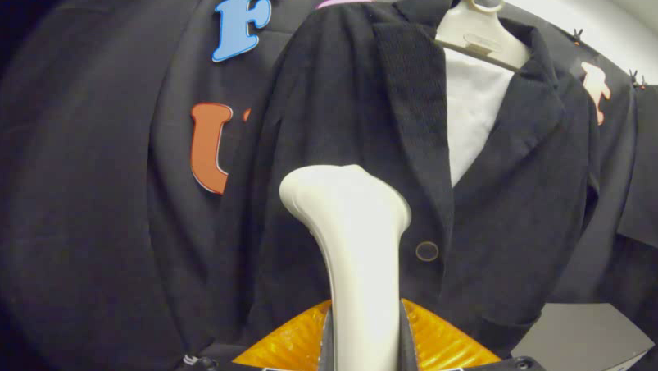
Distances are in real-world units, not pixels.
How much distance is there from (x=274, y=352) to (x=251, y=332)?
0.814ft

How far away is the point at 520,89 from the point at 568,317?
0.599 m

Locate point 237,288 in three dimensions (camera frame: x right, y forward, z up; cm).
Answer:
(-11.4, 28.6, -13.7)

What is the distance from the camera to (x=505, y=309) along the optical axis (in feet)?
0.726

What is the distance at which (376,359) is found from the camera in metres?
0.094

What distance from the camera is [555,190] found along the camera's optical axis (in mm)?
213

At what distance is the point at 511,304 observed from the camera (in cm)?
22.1

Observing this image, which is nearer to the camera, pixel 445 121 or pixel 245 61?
pixel 445 121

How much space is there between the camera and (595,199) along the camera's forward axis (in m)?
0.206

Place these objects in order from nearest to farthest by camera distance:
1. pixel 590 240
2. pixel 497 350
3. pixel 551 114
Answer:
pixel 551 114, pixel 497 350, pixel 590 240

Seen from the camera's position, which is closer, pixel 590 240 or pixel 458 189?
pixel 458 189

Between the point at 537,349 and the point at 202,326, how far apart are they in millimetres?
1136

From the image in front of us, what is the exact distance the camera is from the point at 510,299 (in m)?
0.221

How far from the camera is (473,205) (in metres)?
0.214

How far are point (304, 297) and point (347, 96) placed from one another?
0.222 m

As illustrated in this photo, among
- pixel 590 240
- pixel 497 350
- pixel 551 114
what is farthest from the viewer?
pixel 590 240

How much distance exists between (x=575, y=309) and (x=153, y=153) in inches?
51.91

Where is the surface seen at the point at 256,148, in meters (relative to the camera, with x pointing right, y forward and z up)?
(-0.075, 0.269, 0.043)

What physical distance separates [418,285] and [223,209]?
0.224 m

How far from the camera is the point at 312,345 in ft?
0.299

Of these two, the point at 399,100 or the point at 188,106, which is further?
the point at 188,106

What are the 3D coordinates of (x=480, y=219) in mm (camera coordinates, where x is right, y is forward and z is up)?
(140, 219, -35)

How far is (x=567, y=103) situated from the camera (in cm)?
21.1
